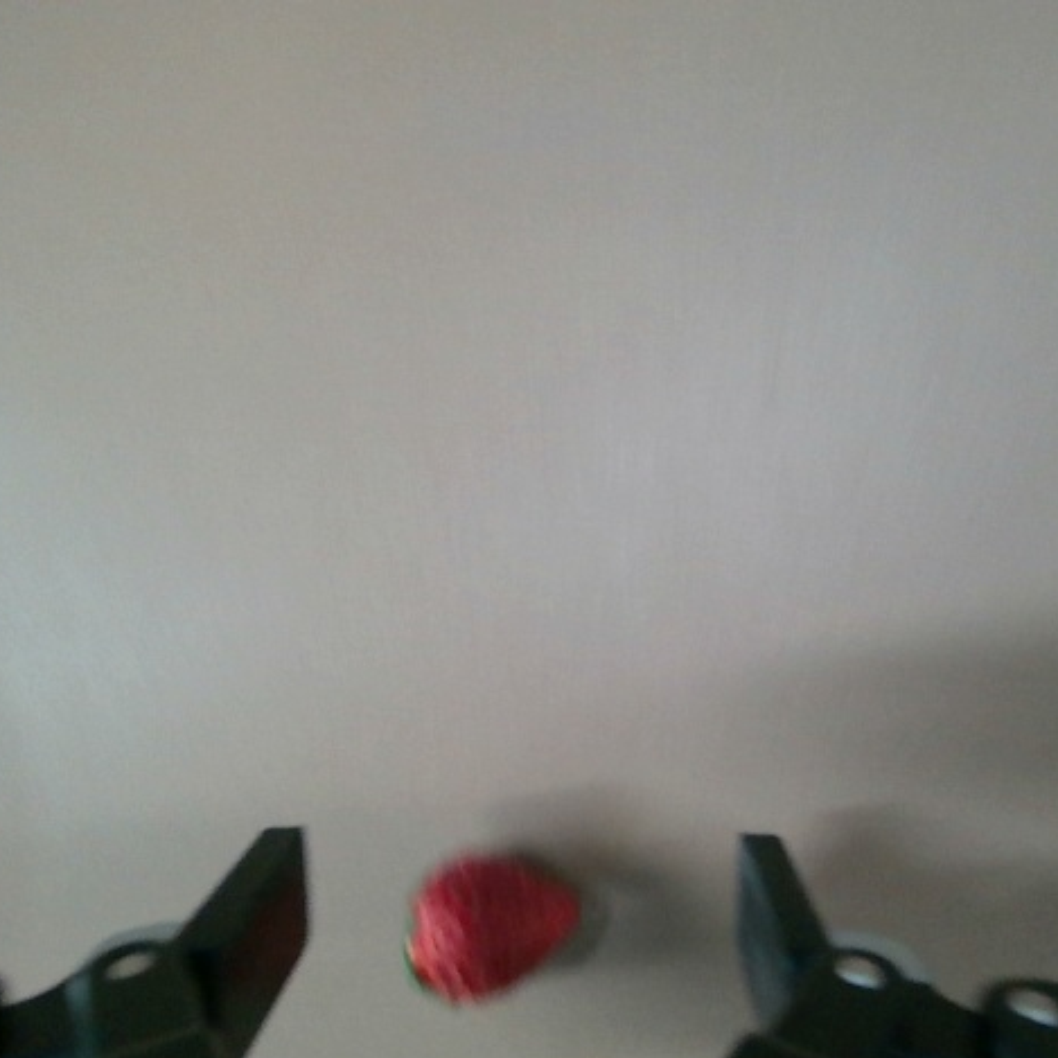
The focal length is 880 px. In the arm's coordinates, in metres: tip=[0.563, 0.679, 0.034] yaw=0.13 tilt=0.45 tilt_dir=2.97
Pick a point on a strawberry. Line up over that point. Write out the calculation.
Strawberry: pixel (492, 912)
Where the gripper would land: (613, 805)
Gap right in the picture ≈ -0.020 m
Gap up in the picture ≈ -0.020 m
Picture right, in the arm's axes = (cos(yaw), sin(yaw)) = (cos(0.13), sin(0.13)) = (0.992, 0.130)
Picture up, in the arm's axes = (-sin(yaw), cos(yaw)) = (-0.130, 0.992)
Move = gap right × picture right + gap up × picture up = -0.020 × (0.992, 0.130) + (-0.020) × (-0.130, 0.992) = (-0.017, -0.022) m
Goal = tip + move = (0.563, 0.679) + (-0.017, -0.022) = (0.546, 0.657) m
Length of the move = √((-0.017)² + (-0.022)²) = 0.028 m
Lined up to begin with (within 0.02 m)? 0.028 ≥ 0.02, so no
